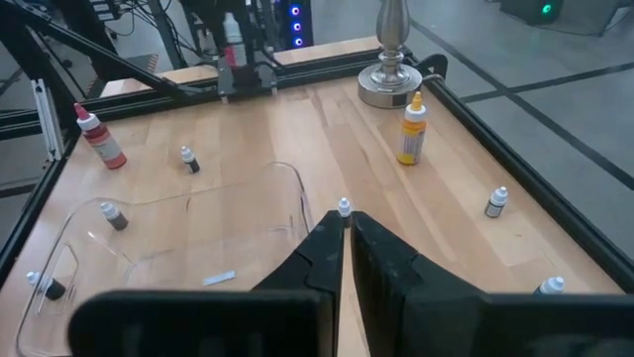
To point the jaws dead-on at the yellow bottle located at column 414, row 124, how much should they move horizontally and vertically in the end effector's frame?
It's 0.126 m right and 0.032 m down in the gripper's frame.
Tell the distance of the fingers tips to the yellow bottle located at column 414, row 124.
I'd put it at 0.378 m.
